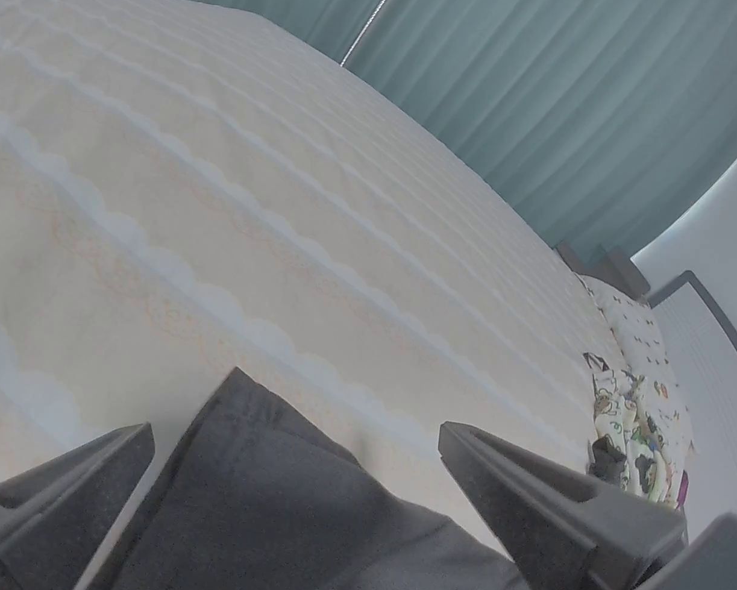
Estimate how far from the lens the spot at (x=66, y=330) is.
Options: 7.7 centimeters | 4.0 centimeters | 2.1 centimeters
7.7 centimeters

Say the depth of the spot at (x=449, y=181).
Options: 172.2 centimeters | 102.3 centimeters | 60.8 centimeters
60.8 centimeters

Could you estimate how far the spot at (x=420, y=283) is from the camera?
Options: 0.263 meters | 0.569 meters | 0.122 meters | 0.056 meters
0.263 meters

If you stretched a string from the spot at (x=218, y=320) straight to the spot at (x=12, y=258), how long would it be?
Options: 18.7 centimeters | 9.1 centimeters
9.1 centimeters

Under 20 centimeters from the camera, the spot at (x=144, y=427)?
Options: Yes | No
Yes

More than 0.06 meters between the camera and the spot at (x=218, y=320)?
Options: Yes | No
Yes

